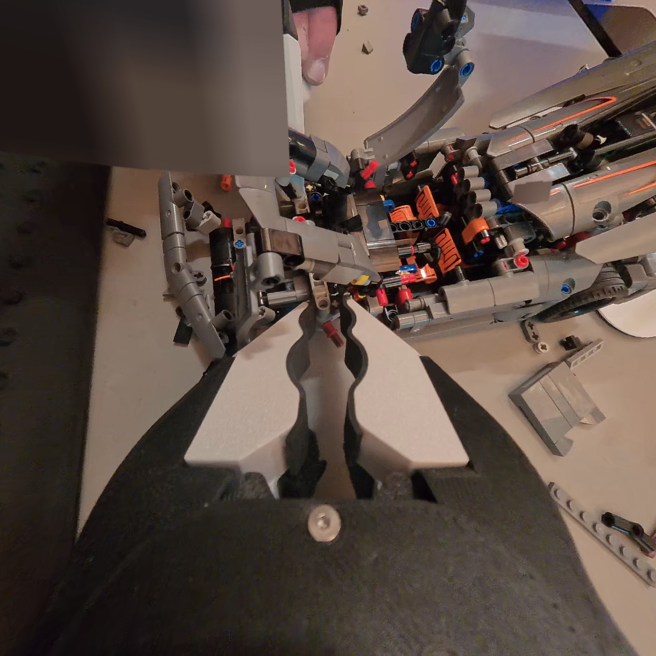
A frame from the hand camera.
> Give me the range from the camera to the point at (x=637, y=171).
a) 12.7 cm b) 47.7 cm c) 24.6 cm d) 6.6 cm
a
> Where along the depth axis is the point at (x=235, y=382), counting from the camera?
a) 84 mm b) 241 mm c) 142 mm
a
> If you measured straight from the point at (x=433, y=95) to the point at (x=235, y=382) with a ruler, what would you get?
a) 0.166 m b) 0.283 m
a
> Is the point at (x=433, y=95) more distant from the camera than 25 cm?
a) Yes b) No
b
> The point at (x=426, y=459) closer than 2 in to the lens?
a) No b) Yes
a
